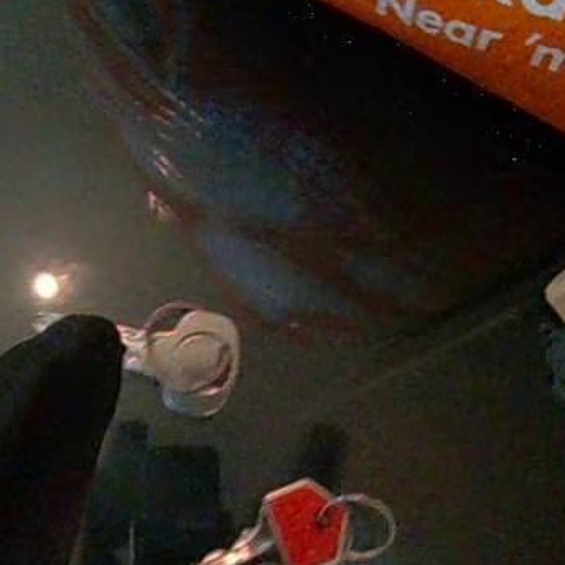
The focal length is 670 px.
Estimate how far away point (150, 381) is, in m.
0.177
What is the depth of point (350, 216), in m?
0.200
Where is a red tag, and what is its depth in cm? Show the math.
Position in the image: (312, 542)
Endpoints: (295, 483), (324, 564)
Size in the image = √((324 − 295)² + (564 − 483)²) = 86 px
Physical size ≈ 2.0 cm
Depth = focal length × physical size / size in the image = 670 × 2.0 / 86 = 15.6 cm
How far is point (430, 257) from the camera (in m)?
0.202
